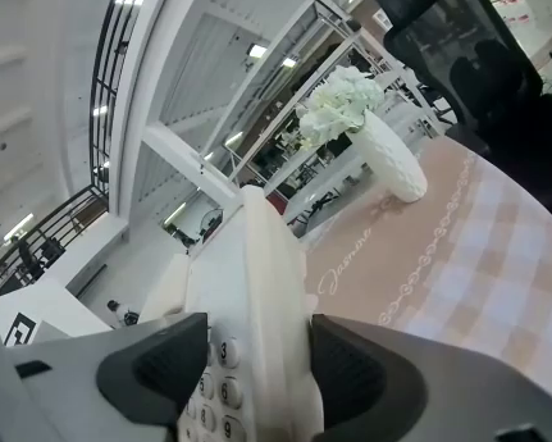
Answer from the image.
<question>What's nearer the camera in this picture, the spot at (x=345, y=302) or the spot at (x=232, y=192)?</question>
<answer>the spot at (x=345, y=302)</answer>
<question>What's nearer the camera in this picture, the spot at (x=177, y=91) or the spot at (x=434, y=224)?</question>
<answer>the spot at (x=434, y=224)</answer>
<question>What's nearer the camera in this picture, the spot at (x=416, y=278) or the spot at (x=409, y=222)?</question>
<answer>the spot at (x=416, y=278)</answer>
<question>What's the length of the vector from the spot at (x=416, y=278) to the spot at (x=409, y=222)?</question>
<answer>4.6 inches</answer>
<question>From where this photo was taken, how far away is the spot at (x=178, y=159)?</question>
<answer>80.2 inches</answer>
